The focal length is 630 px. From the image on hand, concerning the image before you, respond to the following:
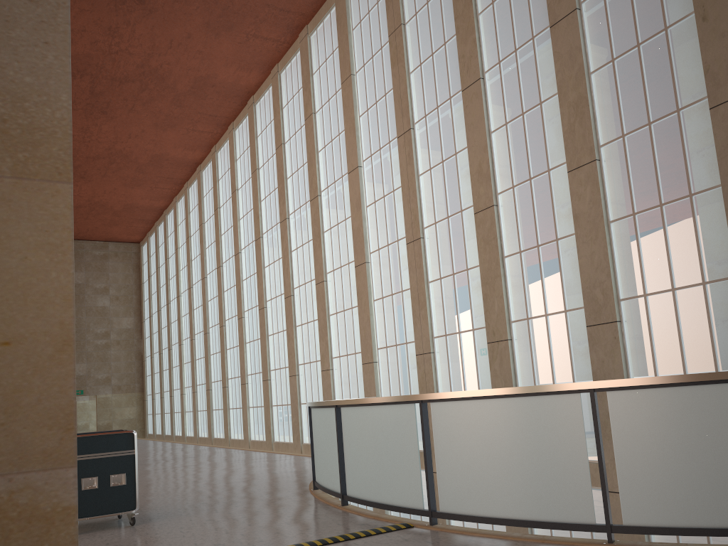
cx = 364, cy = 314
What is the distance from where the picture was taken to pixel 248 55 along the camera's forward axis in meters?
28.3

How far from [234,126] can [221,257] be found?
740cm

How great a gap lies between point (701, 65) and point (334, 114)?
15.1 metres

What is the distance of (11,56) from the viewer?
4605 mm

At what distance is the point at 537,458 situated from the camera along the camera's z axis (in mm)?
7370

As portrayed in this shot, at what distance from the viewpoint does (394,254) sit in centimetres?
2068

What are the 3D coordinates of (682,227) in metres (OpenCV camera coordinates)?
(6.04, -1.64, 11.94)

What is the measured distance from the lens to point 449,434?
27.0 ft

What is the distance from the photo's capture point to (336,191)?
2422 cm

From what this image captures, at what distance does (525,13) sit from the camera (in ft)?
50.9

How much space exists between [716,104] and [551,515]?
834cm

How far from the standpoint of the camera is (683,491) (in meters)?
6.52

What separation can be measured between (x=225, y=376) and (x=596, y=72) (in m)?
27.0

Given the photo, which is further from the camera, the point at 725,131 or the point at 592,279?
the point at 592,279

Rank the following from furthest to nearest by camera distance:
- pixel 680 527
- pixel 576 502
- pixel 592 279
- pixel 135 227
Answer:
pixel 135 227 → pixel 592 279 → pixel 576 502 → pixel 680 527

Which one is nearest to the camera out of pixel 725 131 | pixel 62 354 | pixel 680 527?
pixel 62 354

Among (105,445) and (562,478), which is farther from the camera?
(105,445)

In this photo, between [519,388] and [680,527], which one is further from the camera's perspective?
[519,388]

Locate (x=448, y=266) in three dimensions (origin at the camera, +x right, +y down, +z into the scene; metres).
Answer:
(2.43, -1.37, 18.18)

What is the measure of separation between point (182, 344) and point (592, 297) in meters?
35.8

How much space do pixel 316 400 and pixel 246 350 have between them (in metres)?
8.59

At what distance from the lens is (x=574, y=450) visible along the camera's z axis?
7.11m

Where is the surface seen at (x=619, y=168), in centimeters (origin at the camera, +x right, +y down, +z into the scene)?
(534, -304, 1314)
